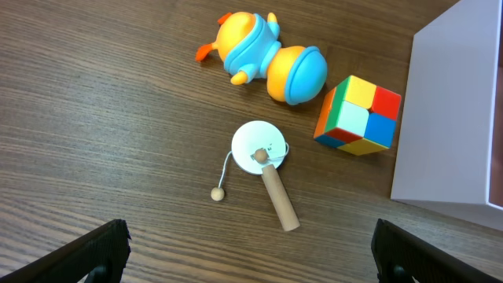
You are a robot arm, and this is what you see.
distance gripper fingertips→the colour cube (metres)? About 0.151 metres.
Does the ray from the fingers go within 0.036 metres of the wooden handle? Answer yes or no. no
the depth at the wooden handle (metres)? The depth is 0.219 metres.
